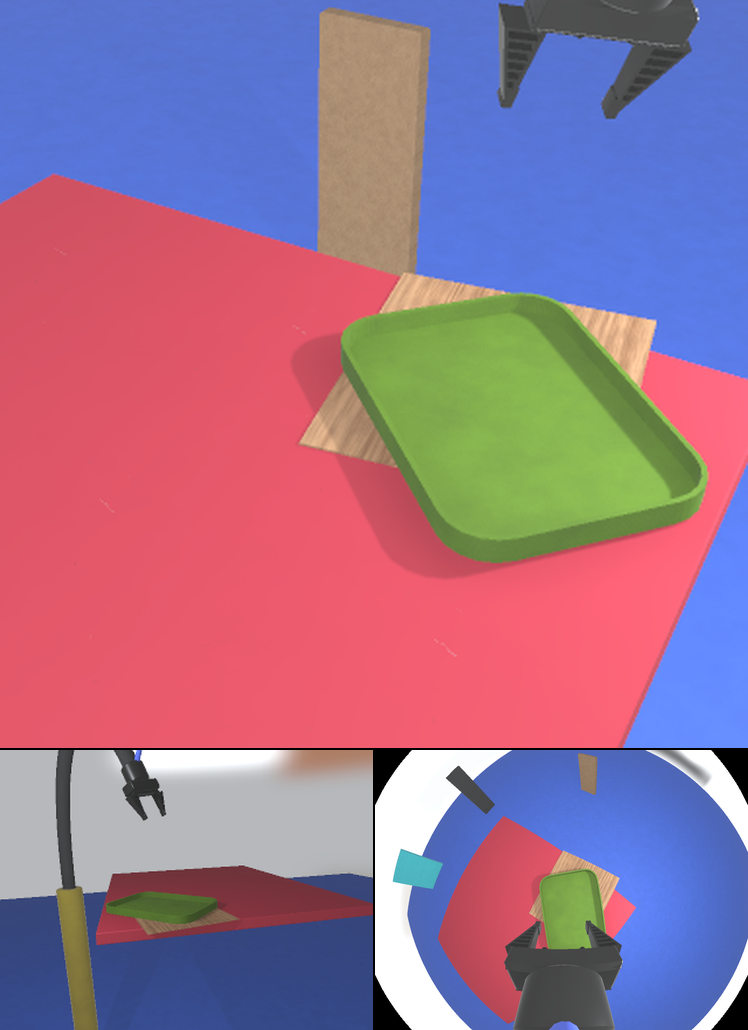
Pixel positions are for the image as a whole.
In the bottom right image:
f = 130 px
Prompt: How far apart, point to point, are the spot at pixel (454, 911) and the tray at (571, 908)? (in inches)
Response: 25.4 inches.

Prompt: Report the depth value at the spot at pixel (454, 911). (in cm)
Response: 52.9 centimeters.

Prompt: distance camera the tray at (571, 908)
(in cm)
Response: 42.3 centimeters.

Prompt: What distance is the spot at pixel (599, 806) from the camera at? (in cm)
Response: 133.9 centimeters.

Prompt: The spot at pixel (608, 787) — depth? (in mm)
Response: 1356 millimeters.

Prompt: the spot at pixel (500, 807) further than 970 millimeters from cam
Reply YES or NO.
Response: YES.

